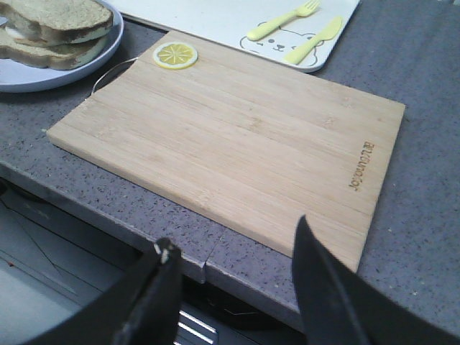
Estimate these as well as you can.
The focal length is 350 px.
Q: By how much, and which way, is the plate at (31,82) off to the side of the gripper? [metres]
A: Close to 0.228 metres to the left.
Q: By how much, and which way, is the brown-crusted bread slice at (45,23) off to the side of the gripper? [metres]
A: Close to 0.223 metres to the left.
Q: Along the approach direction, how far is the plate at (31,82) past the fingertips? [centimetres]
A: Roughly 31.2 centimetres.
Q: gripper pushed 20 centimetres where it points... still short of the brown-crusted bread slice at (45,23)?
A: Yep
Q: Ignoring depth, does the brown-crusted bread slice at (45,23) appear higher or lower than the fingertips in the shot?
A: The brown-crusted bread slice at (45,23) is higher in the shot.
